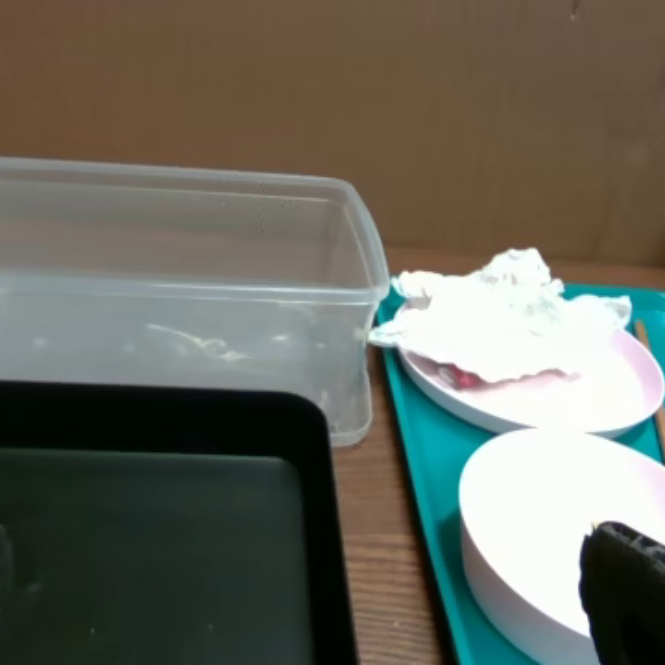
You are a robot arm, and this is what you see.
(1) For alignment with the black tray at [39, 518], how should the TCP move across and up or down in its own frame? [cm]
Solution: It's 12.8 cm to the left and 14.0 cm down in the gripper's frame.
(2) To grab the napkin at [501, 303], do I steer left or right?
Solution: I'm going with right.
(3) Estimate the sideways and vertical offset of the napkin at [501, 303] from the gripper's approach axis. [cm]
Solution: The sideways and vertical offset from the gripper's axis to the napkin at [501, 303] is 14.3 cm to the right and 9.5 cm down.
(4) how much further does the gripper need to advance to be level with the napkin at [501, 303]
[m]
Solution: The napkin at [501, 303] is 0.321 m ahead.
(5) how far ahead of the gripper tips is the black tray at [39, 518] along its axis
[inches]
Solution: I'd say 6.1 in.
